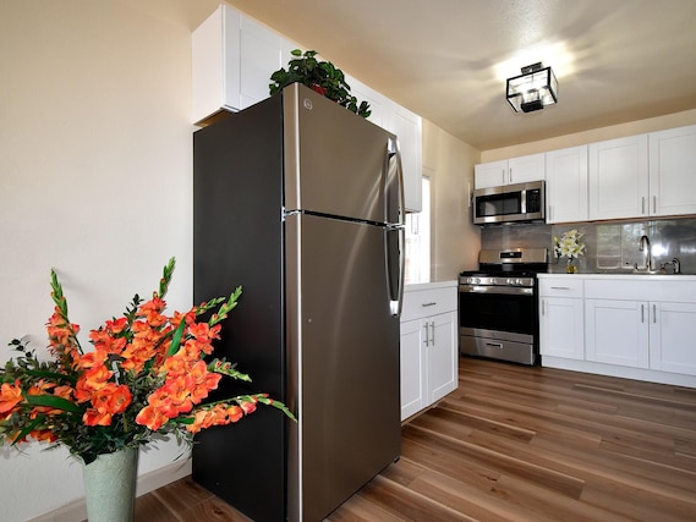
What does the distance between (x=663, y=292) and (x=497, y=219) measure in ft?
5.73

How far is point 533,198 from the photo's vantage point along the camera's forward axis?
4081 millimetres

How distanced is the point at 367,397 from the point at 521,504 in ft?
2.68

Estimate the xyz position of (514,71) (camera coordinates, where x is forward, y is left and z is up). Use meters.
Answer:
(2.82, -1.30, 1.48)

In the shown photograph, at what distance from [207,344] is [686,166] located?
429cm

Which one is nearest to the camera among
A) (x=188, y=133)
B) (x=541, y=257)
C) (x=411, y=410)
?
(x=188, y=133)

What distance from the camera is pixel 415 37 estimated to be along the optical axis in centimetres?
242

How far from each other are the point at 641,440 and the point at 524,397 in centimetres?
80

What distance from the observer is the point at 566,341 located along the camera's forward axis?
3.61 m

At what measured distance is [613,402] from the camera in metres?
2.78

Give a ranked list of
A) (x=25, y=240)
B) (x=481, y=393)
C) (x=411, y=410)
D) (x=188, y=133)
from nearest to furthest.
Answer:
(x=25, y=240)
(x=188, y=133)
(x=411, y=410)
(x=481, y=393)

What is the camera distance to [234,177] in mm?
1632

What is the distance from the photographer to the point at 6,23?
1415 mm

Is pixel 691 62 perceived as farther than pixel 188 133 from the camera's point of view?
Yes

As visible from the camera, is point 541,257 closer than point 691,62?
No

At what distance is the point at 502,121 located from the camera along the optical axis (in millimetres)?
3838

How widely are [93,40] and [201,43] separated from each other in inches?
18.5

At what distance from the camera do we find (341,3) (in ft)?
6.91

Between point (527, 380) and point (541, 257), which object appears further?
point (541, 257)

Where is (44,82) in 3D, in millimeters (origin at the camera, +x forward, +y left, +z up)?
(1493, 1229, 724)

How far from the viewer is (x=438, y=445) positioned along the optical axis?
214 centimetres

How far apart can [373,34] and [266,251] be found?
1795mm

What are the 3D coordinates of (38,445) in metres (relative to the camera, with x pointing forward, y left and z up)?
(1.46, 1.23, -0.73)
